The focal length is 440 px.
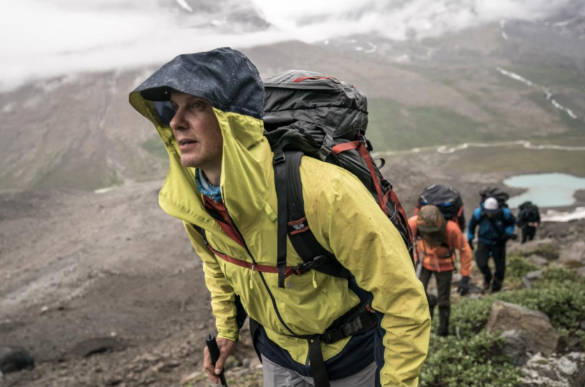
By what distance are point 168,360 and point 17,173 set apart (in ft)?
217

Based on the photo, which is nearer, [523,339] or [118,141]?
[523,339]

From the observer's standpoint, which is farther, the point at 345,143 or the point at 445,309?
the point at 445,309

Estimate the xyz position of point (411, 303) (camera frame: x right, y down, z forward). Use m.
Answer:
(0.63, 0.59, 2.32)

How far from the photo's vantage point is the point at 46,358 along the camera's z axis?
1027 centimetres

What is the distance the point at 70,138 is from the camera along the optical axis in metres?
72.4

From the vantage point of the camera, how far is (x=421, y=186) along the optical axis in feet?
105

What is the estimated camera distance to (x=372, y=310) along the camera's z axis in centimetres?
280

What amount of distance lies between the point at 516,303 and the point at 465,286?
2.86 m

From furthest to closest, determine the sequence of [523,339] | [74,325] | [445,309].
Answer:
[74,325]
[445,309]
[523,339]

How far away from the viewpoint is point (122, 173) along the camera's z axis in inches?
2355

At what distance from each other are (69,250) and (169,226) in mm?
4683

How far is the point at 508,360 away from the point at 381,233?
15.1ft

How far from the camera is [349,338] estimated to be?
284 cm

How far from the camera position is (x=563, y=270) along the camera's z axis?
31.1 ft

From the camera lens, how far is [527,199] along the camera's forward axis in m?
40.4

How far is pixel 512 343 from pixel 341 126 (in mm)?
4669

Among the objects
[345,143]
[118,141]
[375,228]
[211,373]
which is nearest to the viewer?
[375,228]

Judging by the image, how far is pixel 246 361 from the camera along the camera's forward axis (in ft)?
24.8

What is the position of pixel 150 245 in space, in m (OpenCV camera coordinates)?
(-6.24, 2.26, 19.09)

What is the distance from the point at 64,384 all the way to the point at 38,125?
80.9 metres

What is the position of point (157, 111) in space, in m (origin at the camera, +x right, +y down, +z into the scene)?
(-0.86, -0.52, 2.77)
